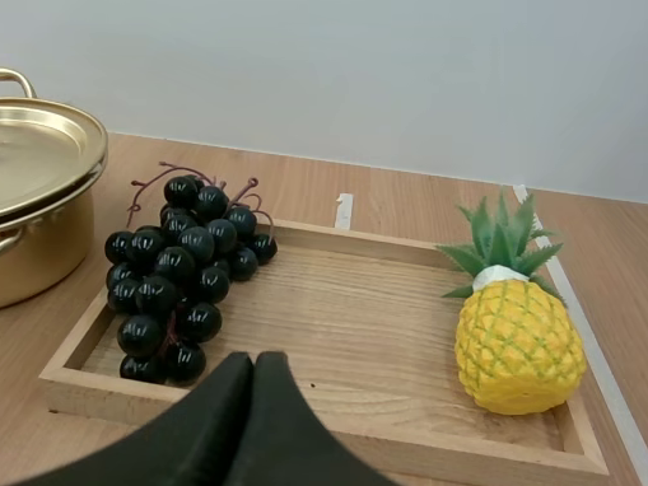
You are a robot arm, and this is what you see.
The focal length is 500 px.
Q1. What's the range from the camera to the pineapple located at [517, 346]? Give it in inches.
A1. 8.8 inches

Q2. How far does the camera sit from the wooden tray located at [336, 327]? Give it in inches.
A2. 11.5 inches

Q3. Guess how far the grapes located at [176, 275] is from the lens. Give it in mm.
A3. 250 millimeters

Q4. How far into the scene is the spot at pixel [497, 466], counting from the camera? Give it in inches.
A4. 8.7 inches

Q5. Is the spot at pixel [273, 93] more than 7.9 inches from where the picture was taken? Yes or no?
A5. yes

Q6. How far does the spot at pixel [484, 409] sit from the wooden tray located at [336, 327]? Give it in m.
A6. 0.091 meters

